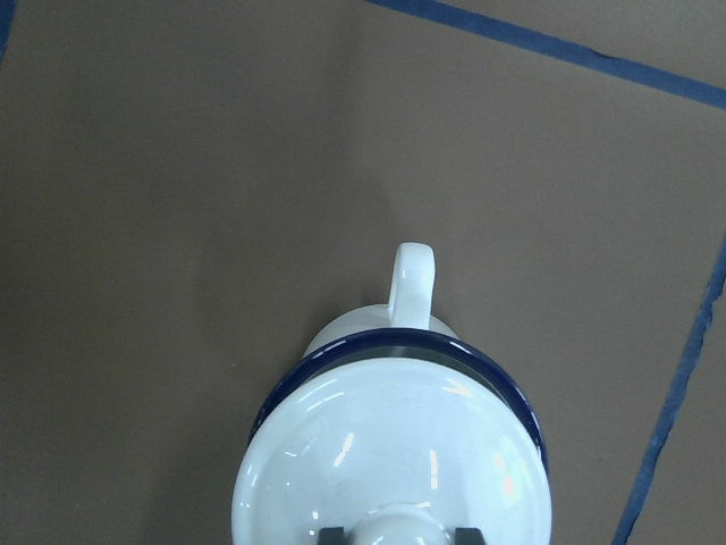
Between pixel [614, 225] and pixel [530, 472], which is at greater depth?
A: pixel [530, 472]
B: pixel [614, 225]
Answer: B
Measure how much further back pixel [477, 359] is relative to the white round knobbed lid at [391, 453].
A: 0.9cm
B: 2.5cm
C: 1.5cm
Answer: B
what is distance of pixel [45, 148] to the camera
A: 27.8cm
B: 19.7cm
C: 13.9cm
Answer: A
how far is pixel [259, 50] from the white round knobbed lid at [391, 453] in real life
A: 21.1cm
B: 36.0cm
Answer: A
